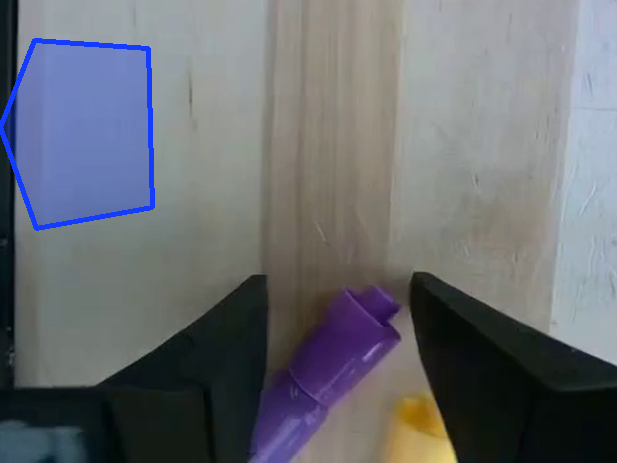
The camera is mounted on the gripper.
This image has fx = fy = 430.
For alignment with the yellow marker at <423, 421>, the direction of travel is right.
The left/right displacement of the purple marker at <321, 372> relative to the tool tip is 0.008 m to the left.
